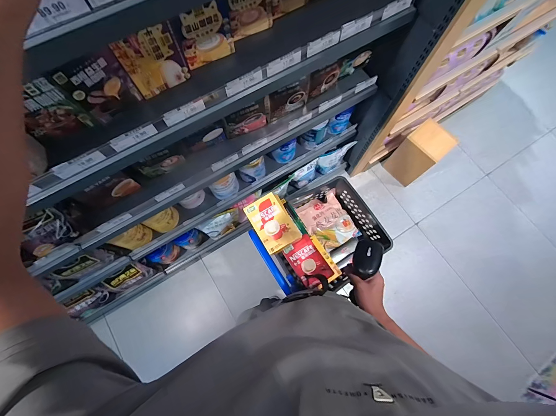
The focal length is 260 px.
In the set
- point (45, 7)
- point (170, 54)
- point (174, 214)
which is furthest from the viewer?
point (174, 214)

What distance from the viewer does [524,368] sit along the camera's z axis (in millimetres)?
1252

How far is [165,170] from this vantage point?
88.9 cm

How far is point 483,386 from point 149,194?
1787mm

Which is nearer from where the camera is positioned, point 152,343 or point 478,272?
point 152,343

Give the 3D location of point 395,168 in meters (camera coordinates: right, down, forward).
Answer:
(0.716, -0.239, 1.610)

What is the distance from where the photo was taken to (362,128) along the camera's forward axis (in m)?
1.29

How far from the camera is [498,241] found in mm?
1568

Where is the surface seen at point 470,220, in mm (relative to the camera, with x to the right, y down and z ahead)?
(1191, 79, 1631)

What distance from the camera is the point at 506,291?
59.33 inches

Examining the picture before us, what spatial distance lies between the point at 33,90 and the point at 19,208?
406mm

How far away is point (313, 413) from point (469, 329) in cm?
157.9

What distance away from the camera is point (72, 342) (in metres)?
0.20

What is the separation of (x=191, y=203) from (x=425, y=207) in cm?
136.2

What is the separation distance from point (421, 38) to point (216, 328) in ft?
5.09

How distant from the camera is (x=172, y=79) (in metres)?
0.64

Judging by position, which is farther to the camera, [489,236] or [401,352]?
[489,236]

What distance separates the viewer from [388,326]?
0.55m

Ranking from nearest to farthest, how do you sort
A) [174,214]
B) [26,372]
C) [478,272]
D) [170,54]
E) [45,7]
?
[26,372]
[45,7]
[170,54]
[174,214]
[478,272]

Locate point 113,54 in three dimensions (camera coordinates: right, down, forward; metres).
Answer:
(-0.326, -0.305, 0.523)

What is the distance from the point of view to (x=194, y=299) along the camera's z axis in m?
1.49

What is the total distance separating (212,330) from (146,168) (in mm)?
1009

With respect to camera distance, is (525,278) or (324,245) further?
(525,278)
